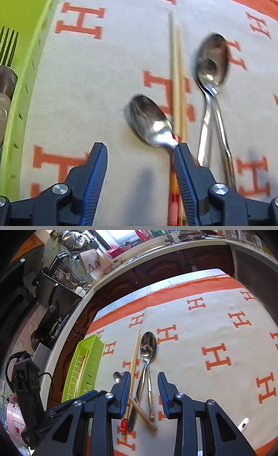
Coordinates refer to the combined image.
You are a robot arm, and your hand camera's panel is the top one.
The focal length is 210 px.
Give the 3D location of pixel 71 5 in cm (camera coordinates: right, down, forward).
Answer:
(-7.2, -11.2, 19.8)

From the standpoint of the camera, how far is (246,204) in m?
0.069

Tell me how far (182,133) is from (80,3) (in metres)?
0.168

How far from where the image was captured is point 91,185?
0.087 meters

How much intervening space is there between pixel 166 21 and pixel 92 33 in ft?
0.287

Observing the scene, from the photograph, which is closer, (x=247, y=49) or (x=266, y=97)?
(x=266, y=97)

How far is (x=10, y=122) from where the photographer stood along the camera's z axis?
101 mm

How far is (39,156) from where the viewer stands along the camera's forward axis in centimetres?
14.3

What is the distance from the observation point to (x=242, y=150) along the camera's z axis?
0.631 feet

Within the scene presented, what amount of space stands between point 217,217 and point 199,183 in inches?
0.74

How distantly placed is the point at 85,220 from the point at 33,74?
0.118 meters

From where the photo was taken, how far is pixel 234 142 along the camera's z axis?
193mm

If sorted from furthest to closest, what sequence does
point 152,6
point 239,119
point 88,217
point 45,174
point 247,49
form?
point 247,49
point 152,6
point 239,119
point 45,174
point 88,217

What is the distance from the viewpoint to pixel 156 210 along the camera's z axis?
5.99 inches

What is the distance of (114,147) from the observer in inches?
6.36

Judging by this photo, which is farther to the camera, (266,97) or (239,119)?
(266,97)

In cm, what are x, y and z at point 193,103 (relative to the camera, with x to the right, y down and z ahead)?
(5.1, -0.8, 19.5)

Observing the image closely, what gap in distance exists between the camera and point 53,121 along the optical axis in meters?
0.155

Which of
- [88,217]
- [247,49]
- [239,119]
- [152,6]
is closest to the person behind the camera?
[88,217]

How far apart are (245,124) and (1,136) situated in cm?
22.3

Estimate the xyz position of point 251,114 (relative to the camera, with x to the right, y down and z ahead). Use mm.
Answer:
(123, 5, 211)

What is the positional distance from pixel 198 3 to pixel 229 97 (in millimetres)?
139
